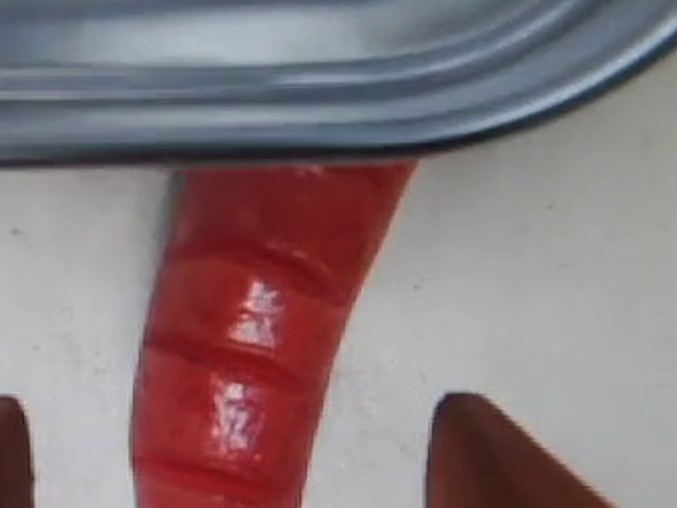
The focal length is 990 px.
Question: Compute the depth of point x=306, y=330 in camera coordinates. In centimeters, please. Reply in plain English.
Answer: The distance from the camera to point x=306, y=330 is 13cm.

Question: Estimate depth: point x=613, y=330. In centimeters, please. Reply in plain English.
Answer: The depth of point x=613, y=330 is 16cm.

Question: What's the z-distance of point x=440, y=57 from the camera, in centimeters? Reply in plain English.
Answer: The range from the camera to point x=440, y=57 is 10cm.

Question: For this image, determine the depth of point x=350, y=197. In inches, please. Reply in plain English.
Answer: Relative to the camera, point x=350, y=197 sits at a depth of 5in.

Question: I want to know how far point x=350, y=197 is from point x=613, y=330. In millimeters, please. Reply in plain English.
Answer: From point x=350, y=197 to point x=613, y=330 it is 61mm.

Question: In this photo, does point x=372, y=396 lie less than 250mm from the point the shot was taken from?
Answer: Yes.

